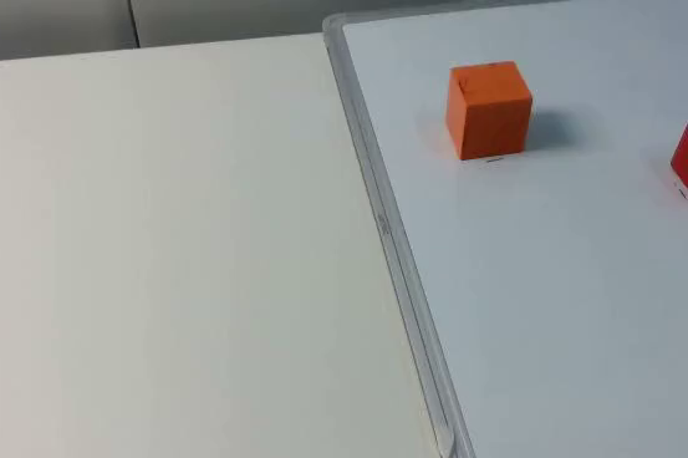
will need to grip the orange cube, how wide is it ~2.6 inches
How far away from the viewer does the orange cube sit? ~22.4 inches
